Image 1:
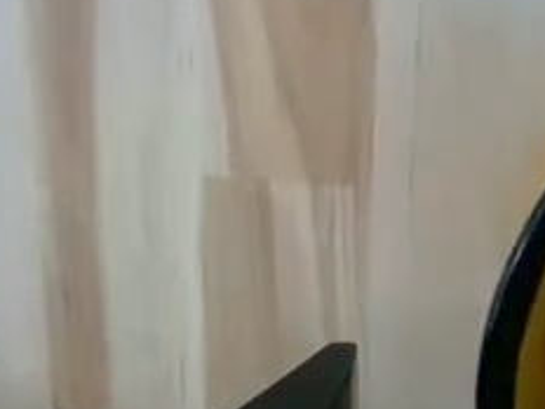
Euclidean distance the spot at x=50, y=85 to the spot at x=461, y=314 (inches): 5
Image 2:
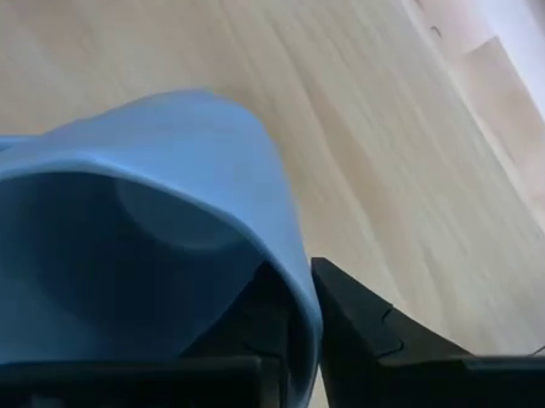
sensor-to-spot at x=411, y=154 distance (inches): 7
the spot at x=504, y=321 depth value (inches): 8
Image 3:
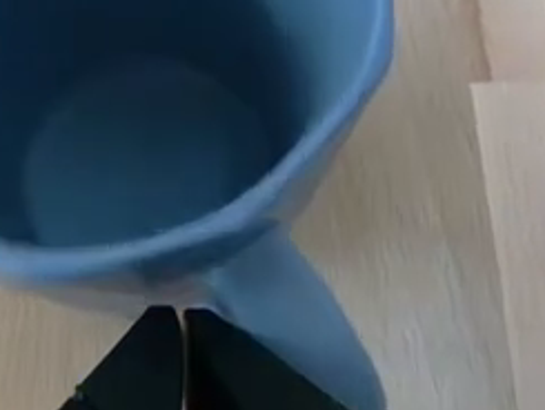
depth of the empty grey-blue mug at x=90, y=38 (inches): 7
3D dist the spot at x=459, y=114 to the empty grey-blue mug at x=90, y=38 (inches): 9
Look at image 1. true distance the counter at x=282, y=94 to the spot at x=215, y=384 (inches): 3
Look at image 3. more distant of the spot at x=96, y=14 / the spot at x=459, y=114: spot at x=459, y=114
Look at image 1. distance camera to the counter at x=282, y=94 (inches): 8
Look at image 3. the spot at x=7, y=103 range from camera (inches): 6
